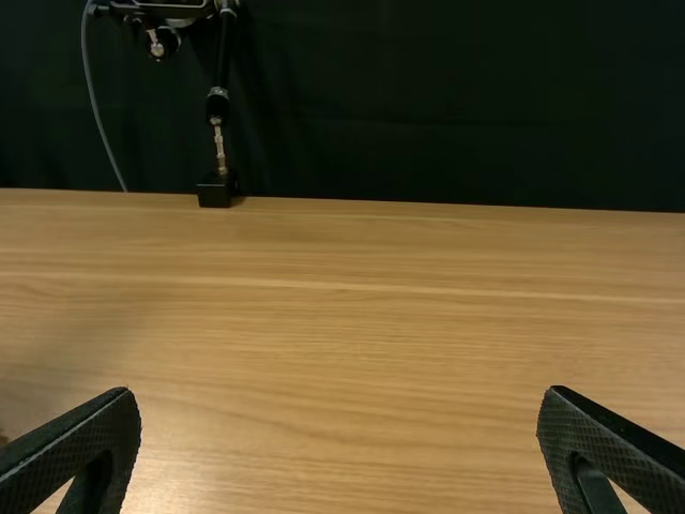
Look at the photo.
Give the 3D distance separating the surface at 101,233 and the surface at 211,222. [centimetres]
Approx. 13.7 centimetres.
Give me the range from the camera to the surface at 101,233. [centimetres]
Approx. 52.5 centimetres.
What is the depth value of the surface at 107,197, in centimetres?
Approx. 63.3 centimetres.
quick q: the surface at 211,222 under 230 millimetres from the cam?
Nope.
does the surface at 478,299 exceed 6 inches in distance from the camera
Yep.
